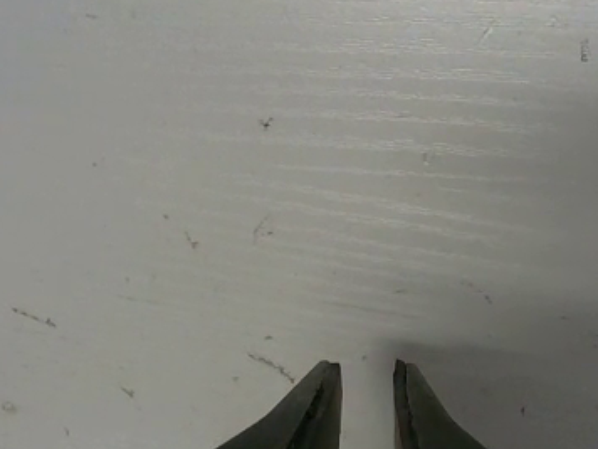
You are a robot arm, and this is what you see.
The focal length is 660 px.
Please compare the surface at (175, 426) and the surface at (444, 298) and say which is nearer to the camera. surface at (444, 298)
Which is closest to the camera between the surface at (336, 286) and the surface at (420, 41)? surface at (420, 41)
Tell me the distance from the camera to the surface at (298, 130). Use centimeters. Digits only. 16.3
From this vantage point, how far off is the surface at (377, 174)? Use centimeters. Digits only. 15.8
